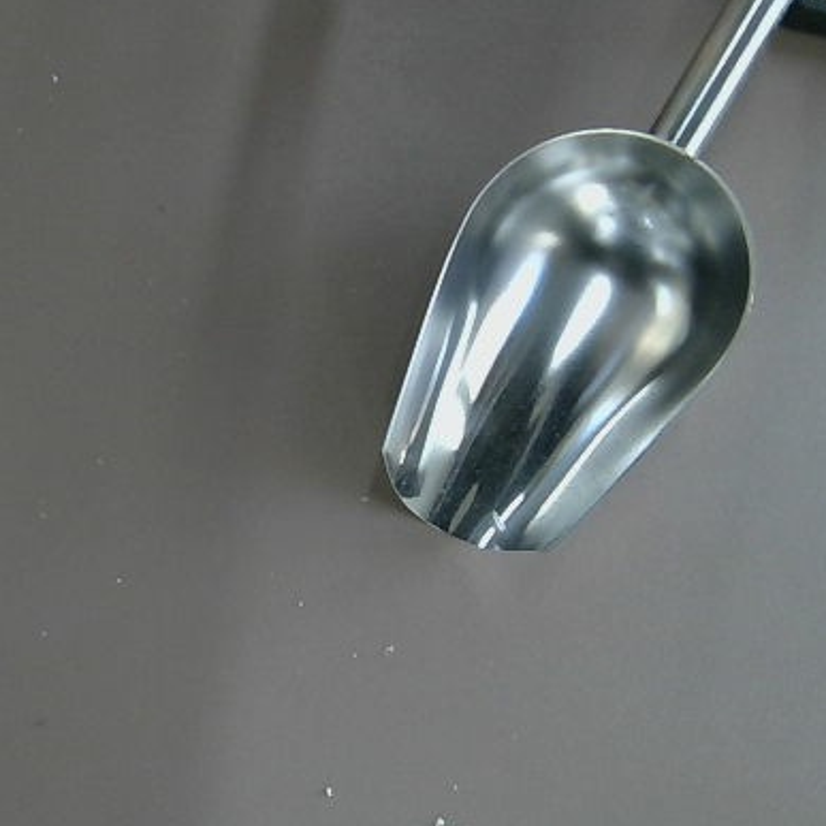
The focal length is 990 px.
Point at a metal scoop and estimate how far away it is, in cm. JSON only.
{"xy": [592, 297], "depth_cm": 34.3}
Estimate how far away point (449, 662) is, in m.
0.36
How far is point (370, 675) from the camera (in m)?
0.36
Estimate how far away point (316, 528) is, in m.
0.36
